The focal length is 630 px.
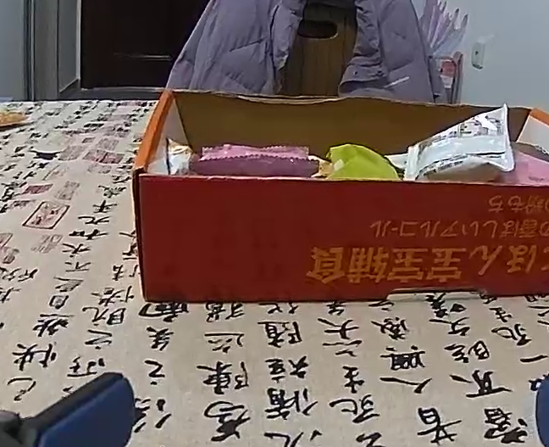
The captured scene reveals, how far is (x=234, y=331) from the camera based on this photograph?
1.015 ft

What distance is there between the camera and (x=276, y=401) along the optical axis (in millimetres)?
259

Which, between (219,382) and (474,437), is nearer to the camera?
(474,437)

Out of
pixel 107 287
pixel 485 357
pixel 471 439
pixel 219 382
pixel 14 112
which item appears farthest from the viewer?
pixel 14 112

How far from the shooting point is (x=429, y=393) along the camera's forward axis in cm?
26.5

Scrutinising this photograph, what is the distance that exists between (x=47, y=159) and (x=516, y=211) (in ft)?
1.368

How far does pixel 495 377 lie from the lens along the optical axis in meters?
0.277

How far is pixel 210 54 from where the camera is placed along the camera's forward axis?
133.8 cm

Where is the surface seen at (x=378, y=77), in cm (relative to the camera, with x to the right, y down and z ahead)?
(22.6, -32.2, 136.1)

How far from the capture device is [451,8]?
2.313 m

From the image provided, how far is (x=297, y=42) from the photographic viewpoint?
137.0 centimetres

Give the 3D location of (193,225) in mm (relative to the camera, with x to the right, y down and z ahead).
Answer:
(-40, 1, 314)

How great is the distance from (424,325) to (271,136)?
260mm

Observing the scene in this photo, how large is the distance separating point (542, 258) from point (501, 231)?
0.036 meters

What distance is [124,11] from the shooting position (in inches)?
181.77

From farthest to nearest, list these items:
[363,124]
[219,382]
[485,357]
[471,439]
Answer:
[363,124] → [485,357] → [219,382] → [471,439]

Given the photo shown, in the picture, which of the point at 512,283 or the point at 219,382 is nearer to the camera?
the point at 219,382

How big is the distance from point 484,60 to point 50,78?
295.5 cm

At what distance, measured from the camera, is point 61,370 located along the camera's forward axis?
0.878 ft

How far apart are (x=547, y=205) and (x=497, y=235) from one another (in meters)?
0.033

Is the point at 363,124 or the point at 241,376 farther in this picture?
the point at 363,124

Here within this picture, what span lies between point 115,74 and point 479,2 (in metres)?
3.379

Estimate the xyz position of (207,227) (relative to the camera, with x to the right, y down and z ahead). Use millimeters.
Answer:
(-34, 2, 315)
